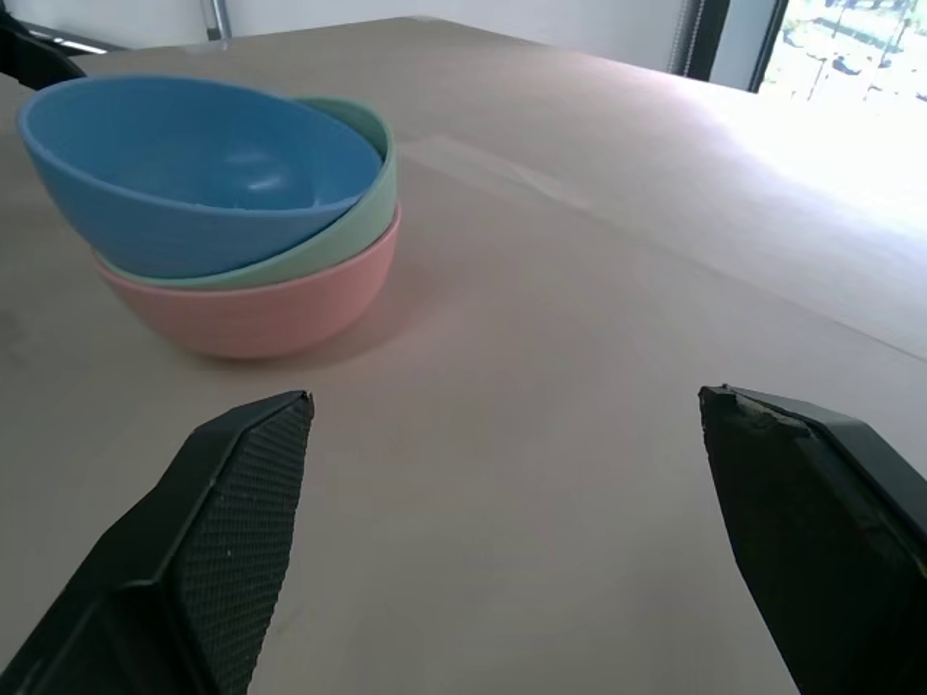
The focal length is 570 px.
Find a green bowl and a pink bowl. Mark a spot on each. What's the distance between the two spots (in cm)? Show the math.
Green bowl: at (358, 228), depth ≈ 21.8 cm
Pink bowl: at (271, 319), depth ≈ 21.9 cm
Gap across the image ≈ 4.9 cm
Depth gap = 21.9 - 21.8 = 0.1 cm
Total distance = √(gap across the image² + depth gap²) = √(4.9² + 0.1²) = 4.9 cm
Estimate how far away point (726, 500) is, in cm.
8.9
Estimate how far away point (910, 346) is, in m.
0.271
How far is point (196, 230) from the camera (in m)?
0.192
